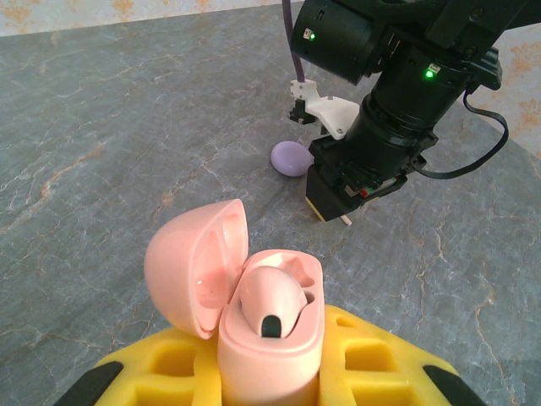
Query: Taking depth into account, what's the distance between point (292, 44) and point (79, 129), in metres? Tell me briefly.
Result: approx 0.264 m
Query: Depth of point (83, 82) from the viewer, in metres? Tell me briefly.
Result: Maybe 0.421 m.
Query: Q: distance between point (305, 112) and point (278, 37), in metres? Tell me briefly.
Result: I'd say 0.348 m.
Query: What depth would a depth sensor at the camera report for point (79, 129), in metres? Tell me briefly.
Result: About 0.373 m.
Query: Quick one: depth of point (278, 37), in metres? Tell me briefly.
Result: The depth is 0.605 m.
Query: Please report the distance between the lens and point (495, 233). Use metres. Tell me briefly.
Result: It's roughly 0.419 m from the lens.
